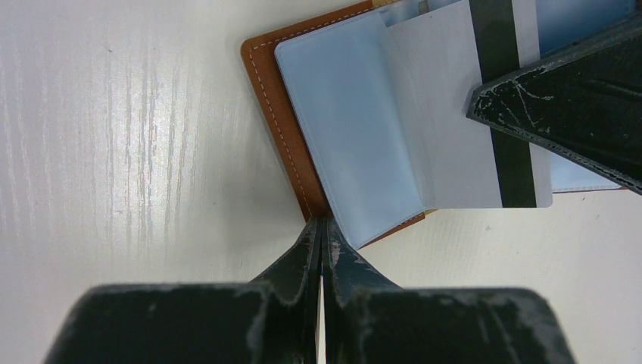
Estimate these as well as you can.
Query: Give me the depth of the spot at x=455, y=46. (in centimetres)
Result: Roughly 12.1 cm.
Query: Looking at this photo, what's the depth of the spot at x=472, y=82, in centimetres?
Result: Roughly 12.2 cm.
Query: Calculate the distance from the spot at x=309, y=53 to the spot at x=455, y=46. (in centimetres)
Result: Roughly 5.4 cm.
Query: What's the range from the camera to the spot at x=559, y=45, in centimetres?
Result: Roughly 10.5 cm.
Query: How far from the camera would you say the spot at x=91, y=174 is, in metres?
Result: Roughly 0.121 m.
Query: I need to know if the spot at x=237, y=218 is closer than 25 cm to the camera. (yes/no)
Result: Yes.
